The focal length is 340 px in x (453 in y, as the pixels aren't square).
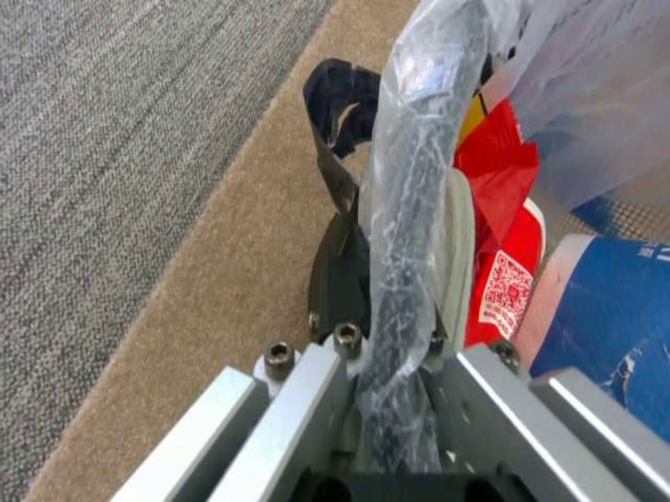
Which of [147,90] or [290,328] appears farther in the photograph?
[147,90]

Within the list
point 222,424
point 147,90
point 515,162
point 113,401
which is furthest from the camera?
point 147,90

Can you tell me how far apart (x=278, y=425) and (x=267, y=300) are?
27.3cm

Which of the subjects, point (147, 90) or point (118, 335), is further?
point (147, 90)

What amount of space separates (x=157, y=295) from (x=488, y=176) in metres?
0.285

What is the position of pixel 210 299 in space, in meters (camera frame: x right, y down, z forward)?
(-0.116, 0.032, 0.323)

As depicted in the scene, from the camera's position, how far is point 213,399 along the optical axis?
0.076 m

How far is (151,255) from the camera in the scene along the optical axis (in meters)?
0.325

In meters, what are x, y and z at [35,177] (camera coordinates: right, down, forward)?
(-0.280, -0.054, 0.319)

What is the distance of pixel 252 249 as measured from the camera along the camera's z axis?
0.347m

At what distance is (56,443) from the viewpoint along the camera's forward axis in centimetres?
26.6

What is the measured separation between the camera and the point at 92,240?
316 millimetres

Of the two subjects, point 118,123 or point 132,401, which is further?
point 118,123

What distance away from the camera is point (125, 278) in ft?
1.029

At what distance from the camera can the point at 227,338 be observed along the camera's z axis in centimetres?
31.6

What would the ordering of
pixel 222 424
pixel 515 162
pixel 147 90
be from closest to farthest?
pixel 222 424 → pixel 515 162 → pixel 147 90

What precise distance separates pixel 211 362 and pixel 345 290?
0.229 meters

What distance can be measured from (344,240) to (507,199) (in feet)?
0.270

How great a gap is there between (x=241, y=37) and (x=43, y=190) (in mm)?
250

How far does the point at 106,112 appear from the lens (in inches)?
13.99

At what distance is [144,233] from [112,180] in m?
0.054

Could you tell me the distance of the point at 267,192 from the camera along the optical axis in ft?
1.218

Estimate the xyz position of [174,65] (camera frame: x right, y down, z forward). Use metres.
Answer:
(-0.183, -0.165, 0.393)
